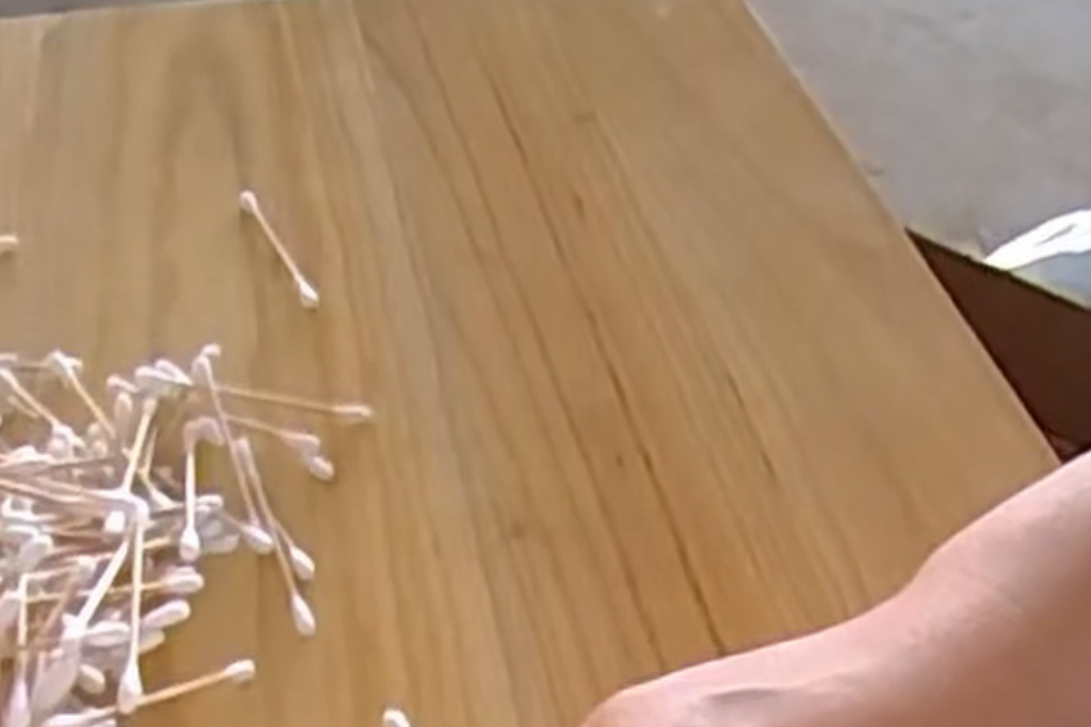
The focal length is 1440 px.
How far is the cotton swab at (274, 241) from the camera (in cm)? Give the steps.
Edges: (240, 191), (314, 307)
Actual size ~ 4.9 cm
Apparent size = sqrt((314 - 240)**2 + (307 - 191)**2) = 138 px
Distance from the camera = focal length * actual size / apparent size = 1440 * 4.9 / 138 = 51.1 cm
